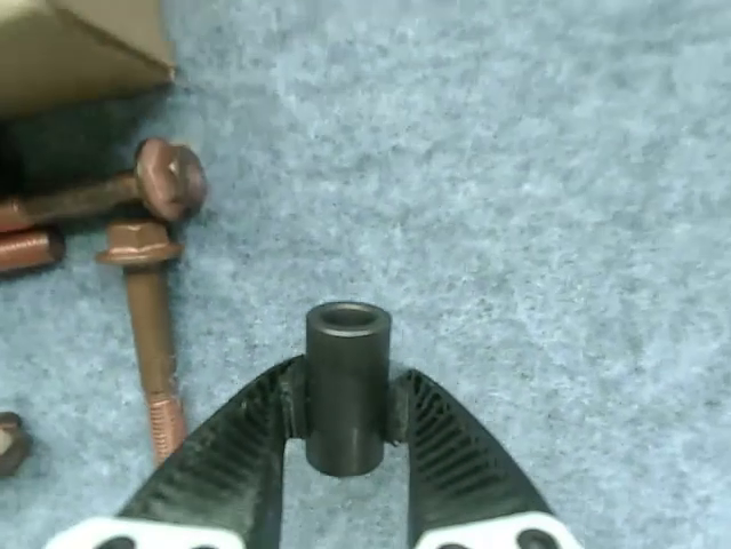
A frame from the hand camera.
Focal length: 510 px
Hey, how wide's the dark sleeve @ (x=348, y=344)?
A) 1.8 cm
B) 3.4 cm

A

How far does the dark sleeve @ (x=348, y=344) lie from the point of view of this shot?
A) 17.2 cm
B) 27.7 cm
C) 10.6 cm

C

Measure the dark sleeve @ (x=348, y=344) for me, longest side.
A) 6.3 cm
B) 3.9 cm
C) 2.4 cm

B

